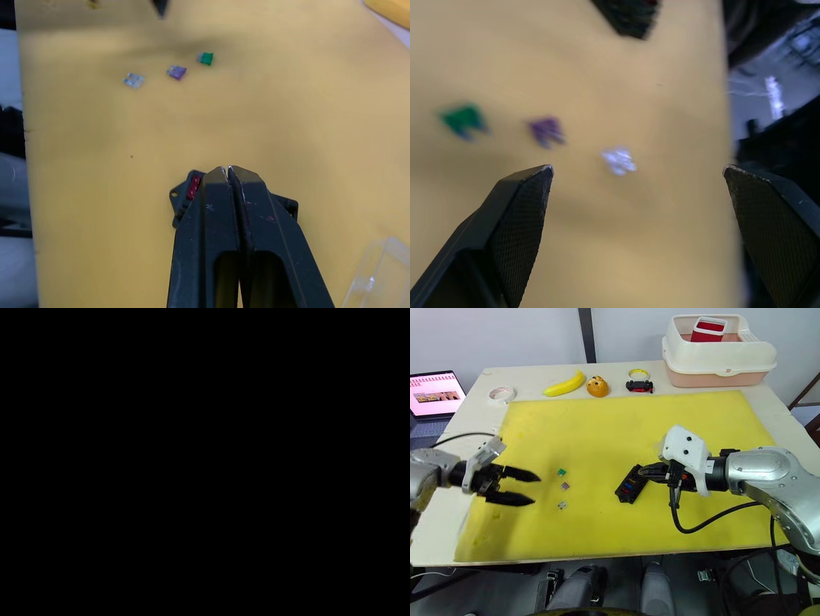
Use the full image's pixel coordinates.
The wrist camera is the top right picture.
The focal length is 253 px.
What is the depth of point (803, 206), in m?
0.06
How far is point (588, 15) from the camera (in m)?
0.24
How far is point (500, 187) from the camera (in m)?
0.07
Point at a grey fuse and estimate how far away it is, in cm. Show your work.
Pixel: (618, 161)
Edges: (613, 149), (625, 174)
Apparent size = √((625 − 613)² + (174 − 149)²) = 28 px
True size ≈ 1.9 cm
Depth = focal length × true size ÷ apparent size = 253 × 1.9 ÷ 28 = 17.2 cm
